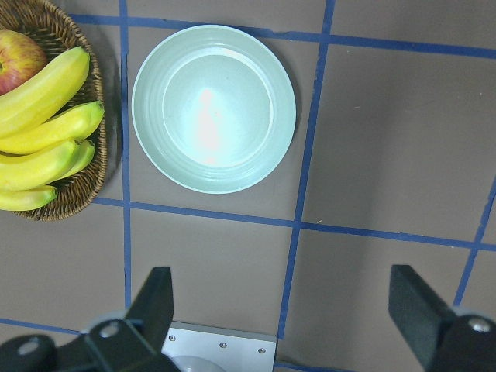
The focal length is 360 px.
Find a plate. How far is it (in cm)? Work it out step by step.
Pixel: (214, 105)
Edge pixels: (213, 25), (213, 193)
Apparent span = 193 − 25 = 168 px
Physical span ≈ 19.6 cm
Distance from the camera = focal length × physical span / apparent span = 360 × 19.6 / 168 = 42.0 cm
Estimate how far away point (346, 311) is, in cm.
52.8
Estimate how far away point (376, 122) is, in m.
0.44
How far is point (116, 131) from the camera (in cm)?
47.2
